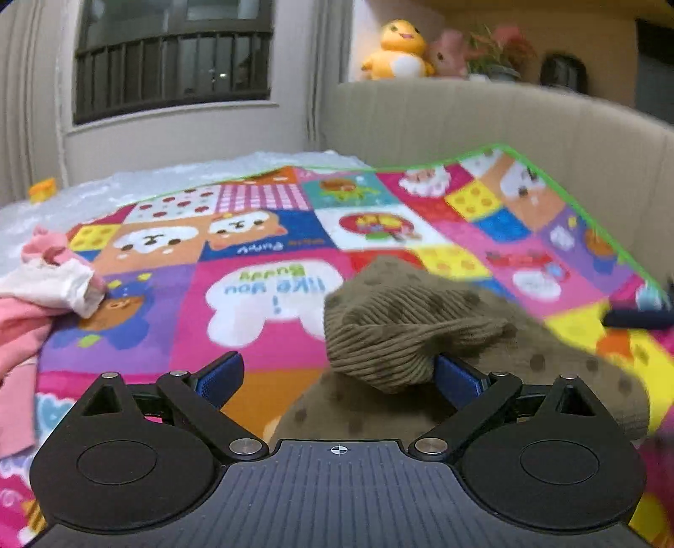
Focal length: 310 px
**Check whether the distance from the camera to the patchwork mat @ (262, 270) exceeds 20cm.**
yes

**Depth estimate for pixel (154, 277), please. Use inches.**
13.7in

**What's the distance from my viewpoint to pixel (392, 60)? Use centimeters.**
110.5cm

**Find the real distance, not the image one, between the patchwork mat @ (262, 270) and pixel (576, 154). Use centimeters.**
61.2cm

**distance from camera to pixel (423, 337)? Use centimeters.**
12.9cm

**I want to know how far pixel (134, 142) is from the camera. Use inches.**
62.6in

